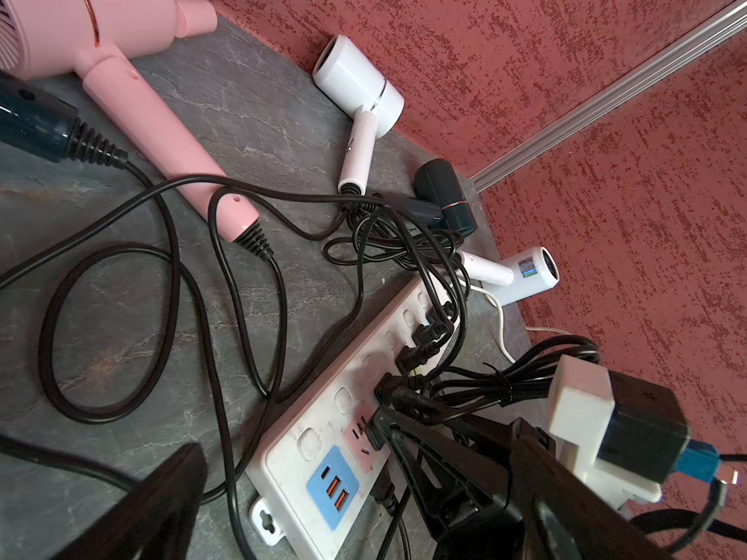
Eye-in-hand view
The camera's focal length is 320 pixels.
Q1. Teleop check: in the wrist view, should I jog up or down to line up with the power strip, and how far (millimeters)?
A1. From the hand camera's perspective, the power strip is offset from the gripper centerline by 107 mm down.

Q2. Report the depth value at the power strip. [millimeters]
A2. The power strip lies at roughly 202 mm from the camera.

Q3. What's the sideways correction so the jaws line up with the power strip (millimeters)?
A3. I need to move sideways to line up with the power strip, and the move is 29 mm left.

